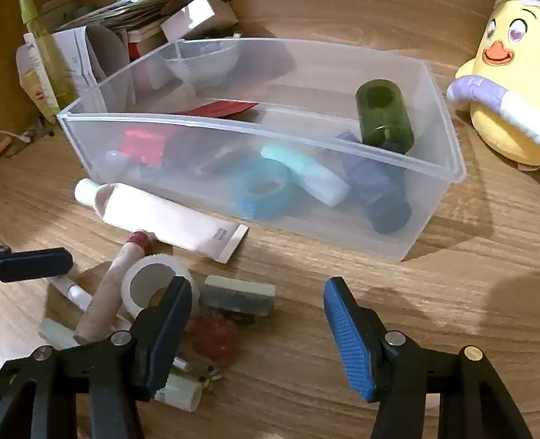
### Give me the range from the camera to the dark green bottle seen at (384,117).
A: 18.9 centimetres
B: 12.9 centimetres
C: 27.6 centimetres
A

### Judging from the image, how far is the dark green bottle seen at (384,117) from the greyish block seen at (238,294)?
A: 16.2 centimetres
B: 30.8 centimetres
A

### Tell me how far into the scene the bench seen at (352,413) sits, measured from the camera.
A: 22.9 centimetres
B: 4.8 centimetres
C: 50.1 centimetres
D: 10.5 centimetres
D

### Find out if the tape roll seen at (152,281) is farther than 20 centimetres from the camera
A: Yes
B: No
B

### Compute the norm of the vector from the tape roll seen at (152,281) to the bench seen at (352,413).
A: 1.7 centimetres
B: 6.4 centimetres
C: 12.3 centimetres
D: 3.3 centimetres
C

